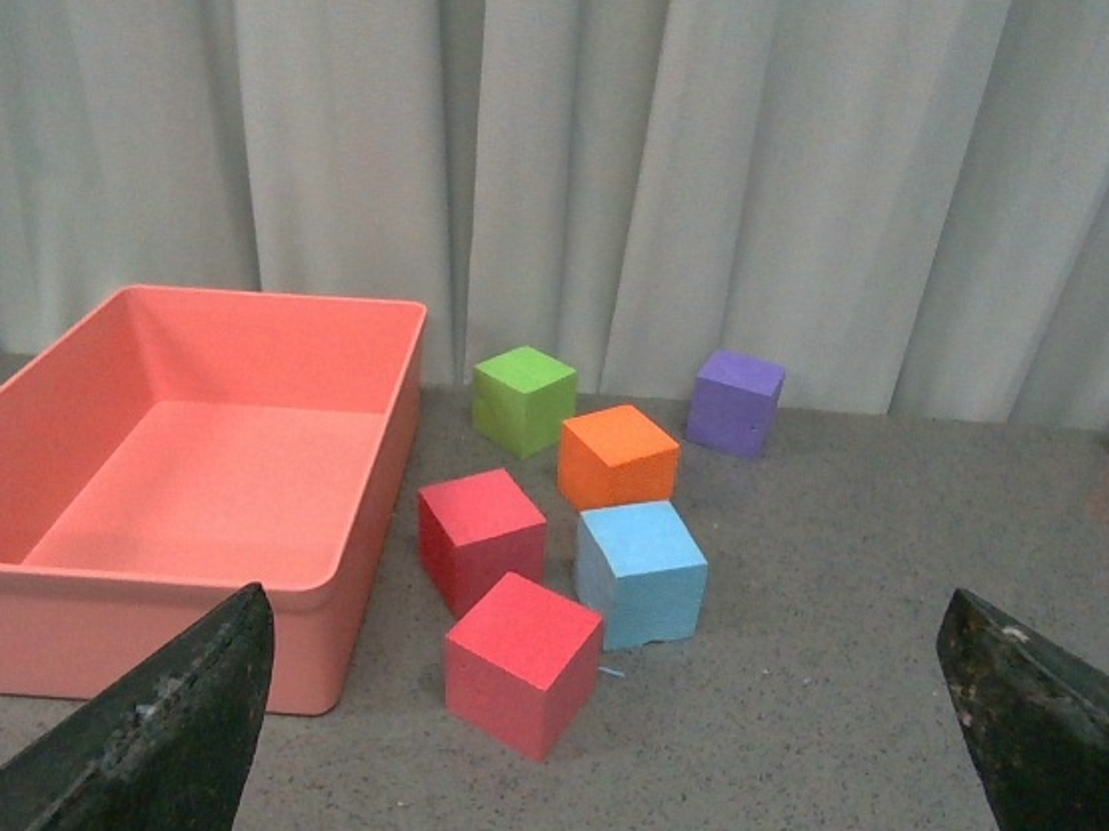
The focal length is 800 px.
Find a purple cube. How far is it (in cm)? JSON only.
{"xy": [738, 388], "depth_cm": 63.0}
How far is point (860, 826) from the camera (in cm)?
38.6
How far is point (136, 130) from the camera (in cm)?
61.6
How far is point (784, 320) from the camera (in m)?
0.697
